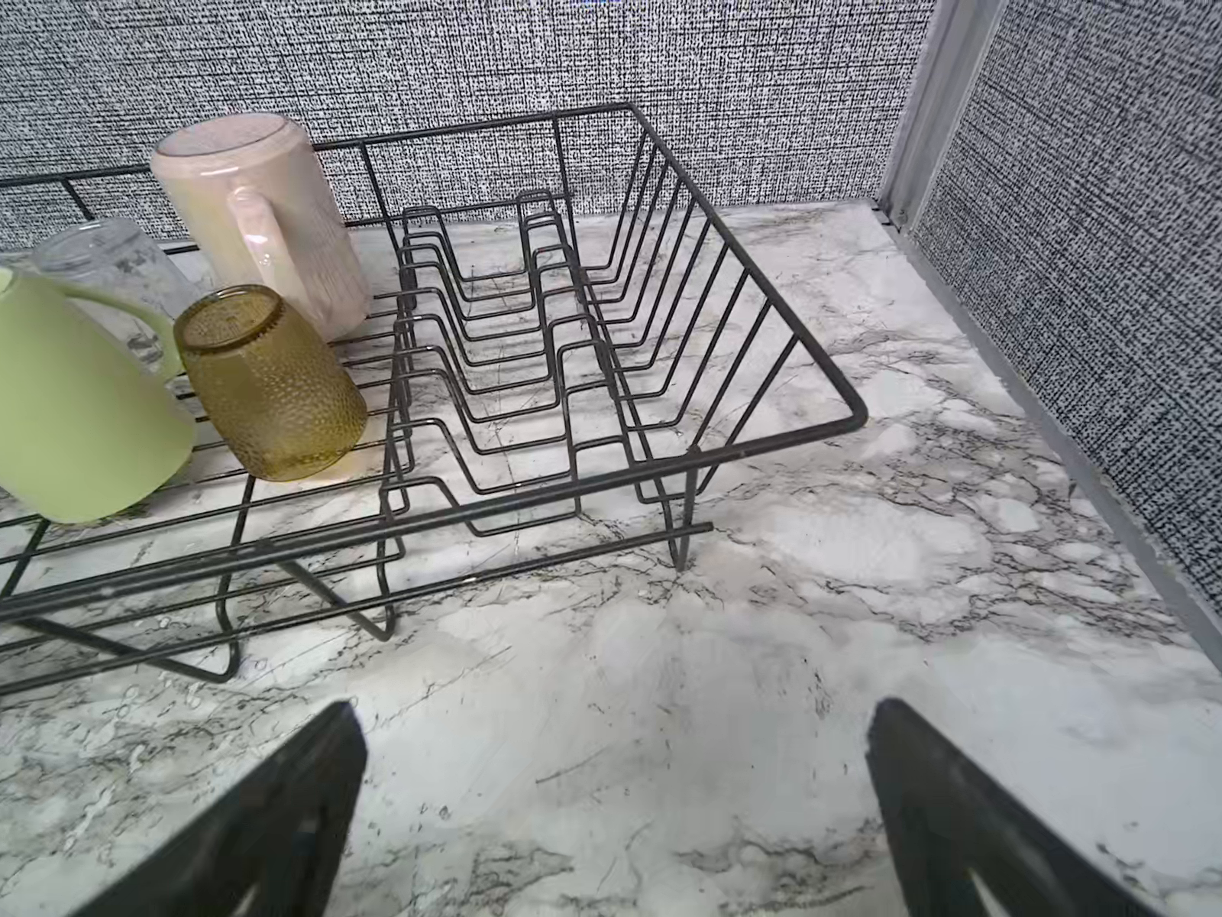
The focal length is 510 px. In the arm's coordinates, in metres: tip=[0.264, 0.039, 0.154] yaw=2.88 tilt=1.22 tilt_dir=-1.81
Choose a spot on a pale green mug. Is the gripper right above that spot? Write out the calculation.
Pale green mug: pixel (19, 380)
Spot straight below the gripper: (621, 848)
Error right in the image ~ -0.264 m
Error up in the image ~ 0.148 m
Image right, in the arm's axes = (cos(yaw), sin(yaw)) = (cos(2.88), sin(2.88)) = (-0.966, 0.259)
Image up, in the arm's axes = (-sin(yaw), cos(yaw)) = (-0.259, -0.966)
Move = error right * image right + error up * image up = -0.264 * (-0.966, 0.259) + 0.148 * (-0.259, -0.966) = (0.217, -0.211) m
Target = tip + move = (0.264, 0.039) + (0.217, -0.211) = (0.481, -0.172) m
Distance to move = sqrt(0.217**2 + (-0.211)**2) = 0.303 m
Lined up (within 0.02 m)? 0.303 >= 0.02, so no
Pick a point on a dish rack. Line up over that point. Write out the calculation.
Dish rack: pixel (523, 472)
Spot straight below the gripper: (621, 848)
Error right in the image ~ -0.058 m
Error up in the image ~ 0.177 m
Image right, in the arm's axes = (cos(yaw), sin(yaw)) = (cos(2.88), sin(2.88)) = (-0.966, 0.259)
Image up, in the arm's axes = (-sin(yaw), cos(yaw)) = (-0.259, -0.966)
Move = error right * image right + error up * image up = -0.058 * (-0.966, 0.259) + 0.177 * (-0.259, -0.966) = (0.010, -0.186) m
Target = tip + move = (0.264, 0.039) + (0.010, -0.186) = (0.274, -0.147) m
Distance to move = sqrt(0.010**2 + (-0.186)**2) = 0.186 m
Lined up already (within 0.02 m)? 0.186 >= 0.02, so no
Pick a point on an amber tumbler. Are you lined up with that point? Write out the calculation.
Amber tumbler: pixel (279, 396)
Spot straight below the gripper: (621, 848)
Error right in the image ~ -0.166 m
Error up in the image ~ 0.163 m
Image right, in the arm's axes = (cos(yaw), sin(yaw)) = (cos(2.88), sin(2.88)) = (-0.966, 0.259)
Image up, in the arm's axes = (-sin(yaw), cos(yaw)) = (-0.259, -0.966)
Move = error right * image right + error up * image up = -0.166 * (-0.966, 0.259) + 0.163 * (-0.259, -0.966) = (0.118, -0.200) m
Target = tip + move = (0.264, 0.039) + (0.118, -0.200) = (0.382, -0.161) m
Distance to move = sqrt(0.118**2 + (-0.200)**2) = 0.232 m
Lined up (within 0.02 m)? 0.232 >= 0.02, so no
